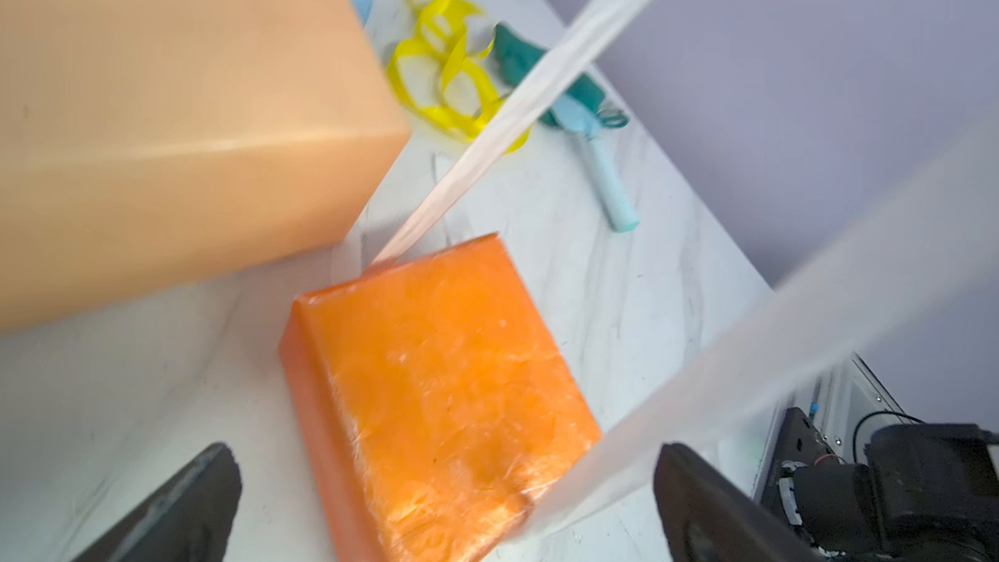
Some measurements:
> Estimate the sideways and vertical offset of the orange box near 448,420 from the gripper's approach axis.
Move 3 mm left and 81 mm down.
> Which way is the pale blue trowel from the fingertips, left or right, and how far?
Around 138 mm right.
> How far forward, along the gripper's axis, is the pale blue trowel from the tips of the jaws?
About 424 mm, forward only.
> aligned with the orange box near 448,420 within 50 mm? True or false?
False
